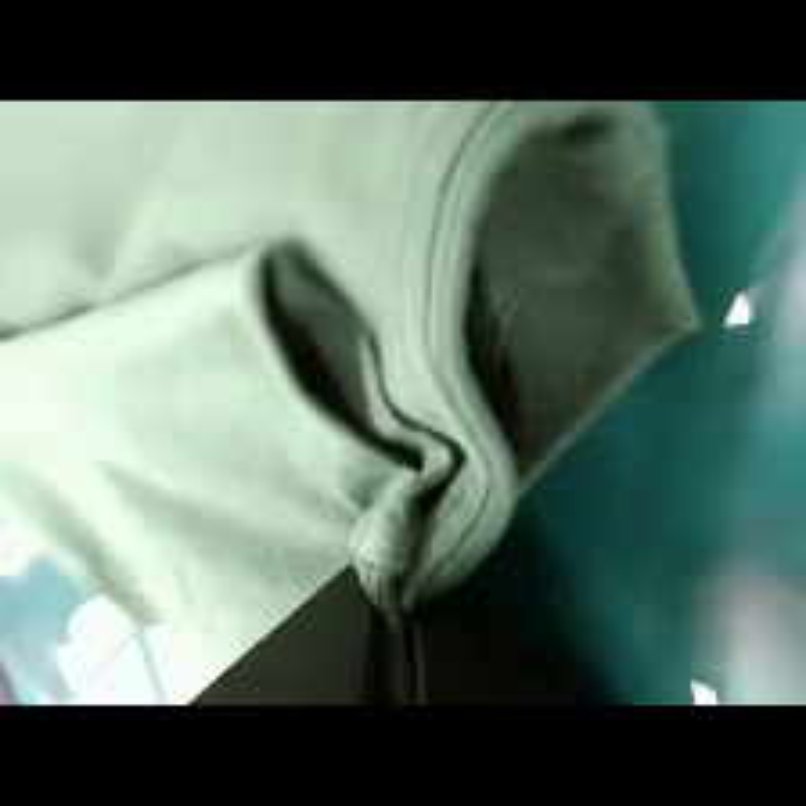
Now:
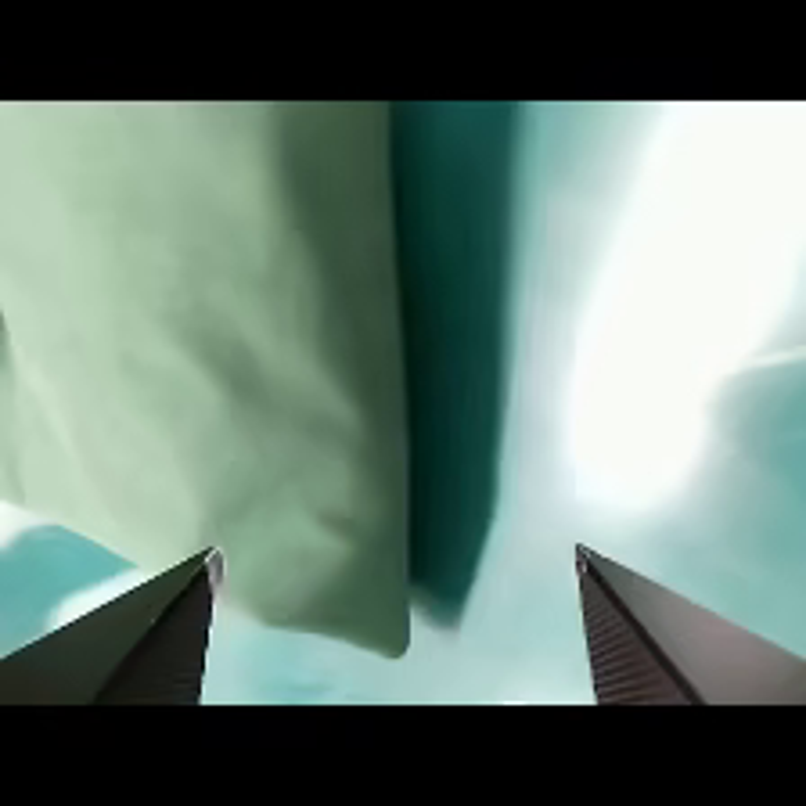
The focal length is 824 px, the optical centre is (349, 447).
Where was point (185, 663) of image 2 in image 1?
on the gripper
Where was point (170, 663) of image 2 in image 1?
on the gripper
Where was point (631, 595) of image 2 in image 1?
on the gripper
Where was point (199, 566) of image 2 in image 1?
on the gripper
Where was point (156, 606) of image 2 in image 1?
on the gripper
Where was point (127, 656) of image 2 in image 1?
on the gripper
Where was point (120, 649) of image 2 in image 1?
on the gripper
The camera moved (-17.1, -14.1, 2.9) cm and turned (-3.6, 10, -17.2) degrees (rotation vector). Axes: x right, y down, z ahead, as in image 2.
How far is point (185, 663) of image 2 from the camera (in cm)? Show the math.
In image 1: it moves with the camera, so can't triangulate
Depth by eye ≈ 15.1 cm
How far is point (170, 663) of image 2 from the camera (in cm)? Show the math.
In image 1: it moves with the camera, so can't triangulate
Depth by eye ≈ 14.4 cm
